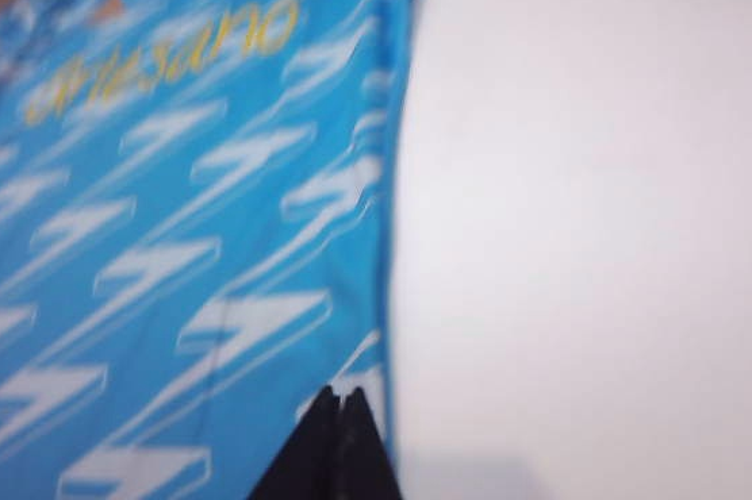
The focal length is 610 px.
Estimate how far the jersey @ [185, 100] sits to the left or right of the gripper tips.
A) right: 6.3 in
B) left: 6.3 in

B) left: 6.3 in

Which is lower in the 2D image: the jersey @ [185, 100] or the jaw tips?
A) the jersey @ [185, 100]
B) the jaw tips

B) the jaw tips

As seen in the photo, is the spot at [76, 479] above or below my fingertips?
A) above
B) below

B) below

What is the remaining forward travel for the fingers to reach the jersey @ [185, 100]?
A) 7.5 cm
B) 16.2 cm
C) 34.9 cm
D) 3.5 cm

C) 34.9 cm

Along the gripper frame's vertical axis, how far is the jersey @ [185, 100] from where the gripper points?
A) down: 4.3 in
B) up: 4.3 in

A) down: 4.3 in

